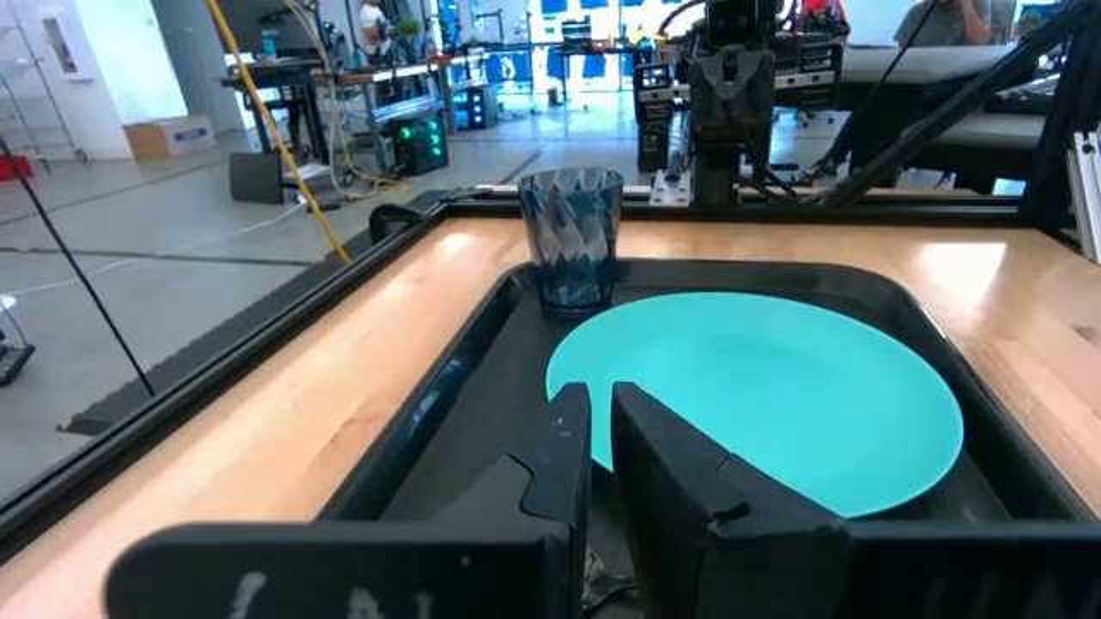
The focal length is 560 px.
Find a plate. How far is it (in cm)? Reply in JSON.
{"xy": [756, 404], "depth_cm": 36.8}
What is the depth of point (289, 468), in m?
0.339
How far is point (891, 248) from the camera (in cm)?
60.6
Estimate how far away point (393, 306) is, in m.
0.538
